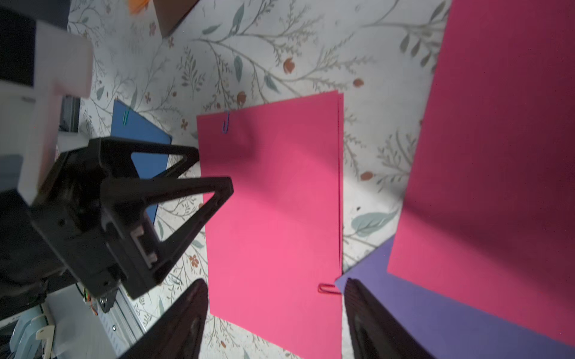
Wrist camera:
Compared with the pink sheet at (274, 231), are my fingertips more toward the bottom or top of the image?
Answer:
The fingertips are nearer the bottom of the image than the pink sheet at (274, 231).
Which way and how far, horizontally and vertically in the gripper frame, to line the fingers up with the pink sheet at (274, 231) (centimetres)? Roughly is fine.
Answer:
Shift 1 centimetre left and 4 centimetres down.
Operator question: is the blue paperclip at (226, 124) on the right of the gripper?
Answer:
No.
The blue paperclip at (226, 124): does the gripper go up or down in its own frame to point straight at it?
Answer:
It's up.
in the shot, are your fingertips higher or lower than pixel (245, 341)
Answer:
In the shot, the fingertips appear higher than pixel (245, 341).
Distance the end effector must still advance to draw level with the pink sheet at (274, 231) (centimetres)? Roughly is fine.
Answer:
Something like 8 centimetres.
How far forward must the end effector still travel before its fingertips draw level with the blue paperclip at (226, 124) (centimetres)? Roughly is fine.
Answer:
It's 14 centimetres.
